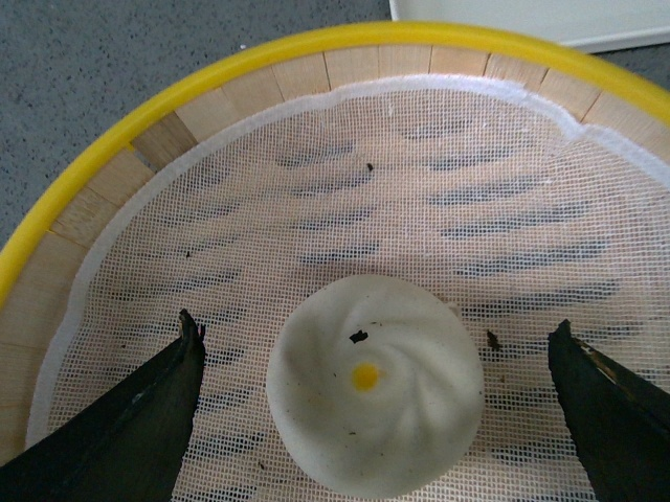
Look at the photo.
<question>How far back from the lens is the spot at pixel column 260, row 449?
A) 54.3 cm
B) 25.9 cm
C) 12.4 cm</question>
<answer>C)</answer>
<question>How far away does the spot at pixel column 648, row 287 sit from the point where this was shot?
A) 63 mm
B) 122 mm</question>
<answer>B)</answer>
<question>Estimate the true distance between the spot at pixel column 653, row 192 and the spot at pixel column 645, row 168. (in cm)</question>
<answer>0.8 cm</answer>
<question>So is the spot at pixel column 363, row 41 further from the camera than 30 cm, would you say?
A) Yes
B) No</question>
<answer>B)</answer>
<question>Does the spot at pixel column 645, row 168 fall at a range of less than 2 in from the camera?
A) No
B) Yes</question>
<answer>A)</answer>
